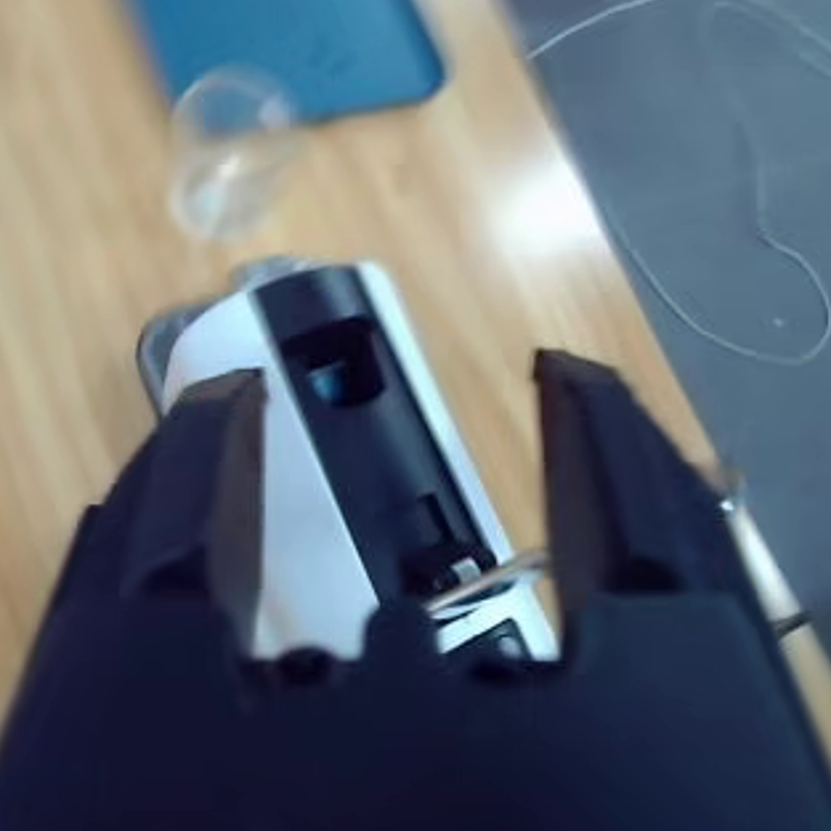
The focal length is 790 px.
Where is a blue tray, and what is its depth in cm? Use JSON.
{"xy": [311, 6], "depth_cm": 63.5}
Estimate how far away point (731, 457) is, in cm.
162.8
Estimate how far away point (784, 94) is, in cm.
205.2
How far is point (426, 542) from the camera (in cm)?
30.3
